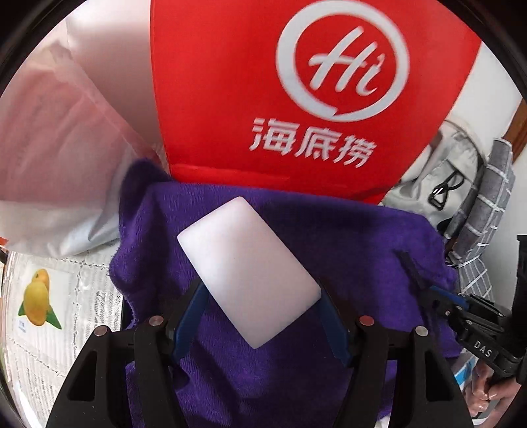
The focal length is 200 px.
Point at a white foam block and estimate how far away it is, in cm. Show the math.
Pixel: (247, 269)
Opposite edges: (212, 295), (282, 242)
Apparent span = √((282 − 212)² + (295 − 242)²) = 88 px
Physical span ≈ 4.8 cm
Distance = focal length × physical span / apparent span = 200 × 4.8 / 88 = 10.9 cm
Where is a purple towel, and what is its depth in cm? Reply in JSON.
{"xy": [290, 382], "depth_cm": 12.6}
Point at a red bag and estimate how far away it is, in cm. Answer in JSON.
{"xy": [328, 97], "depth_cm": 10.0}
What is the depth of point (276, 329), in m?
0.093
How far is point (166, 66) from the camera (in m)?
0.078
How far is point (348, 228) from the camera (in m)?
0.203
